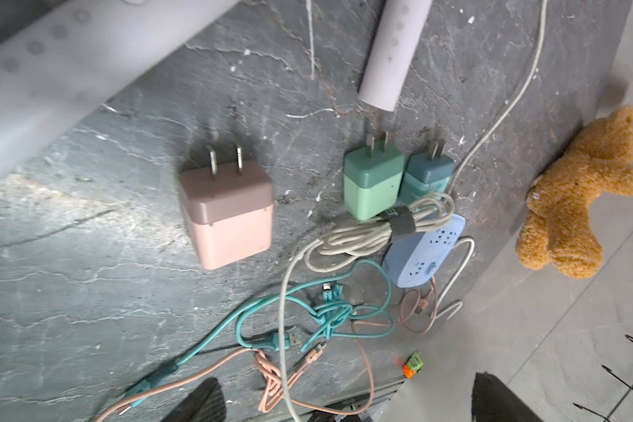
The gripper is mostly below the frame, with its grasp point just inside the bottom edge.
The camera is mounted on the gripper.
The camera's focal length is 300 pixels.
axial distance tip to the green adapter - 0.14 metres
